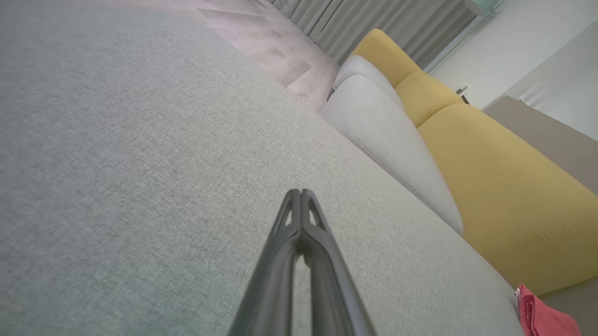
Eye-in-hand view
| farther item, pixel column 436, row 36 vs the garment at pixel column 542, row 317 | Pixel column 436, row 36. |
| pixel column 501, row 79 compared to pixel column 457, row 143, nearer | Pixel column 457, row 143. |
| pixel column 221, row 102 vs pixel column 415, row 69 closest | Pixel column 221, row 102. |
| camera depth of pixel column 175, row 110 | 20 centimetres. |
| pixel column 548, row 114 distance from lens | 146 centimetres. |
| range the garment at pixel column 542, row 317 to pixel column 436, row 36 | 363 centimetres. |
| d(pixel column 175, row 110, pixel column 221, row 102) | 6 centimetres. |
